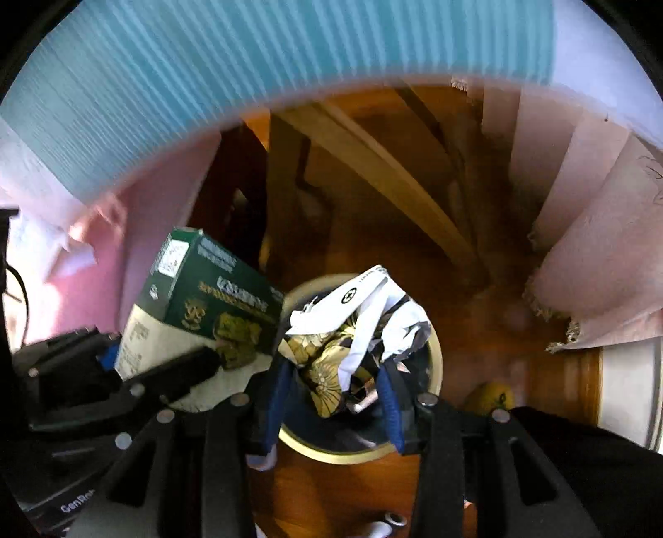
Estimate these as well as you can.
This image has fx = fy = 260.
**Question:** Range to point <376, 303>? [inches] No need to be exact.
**Answer:** 4

**Question:** What depth would a depth sensor at the camera report for point <495, 123>? [inches] No need to be exact.
**Answer:** 20

**Question:** Which is nearer to the camera, would you say: point <223, 423> or point <384, 121>?
**Answer:** point <223, 423>

**Question:** what is distance between point <384, 121> and point <376, 303>
[inches] No need to be exact.
**Answer:** 38

**Question:** What is the distance between the camera and point <367, 314>? [inches] No need to be exact.
**Answer:** 4

**Question:** When you look at this photo, can you tell me which of the two, point <193, 315> or point <477, 189>, is positioned farther away from the camera that took it?
**Answer:** point <477, 189>

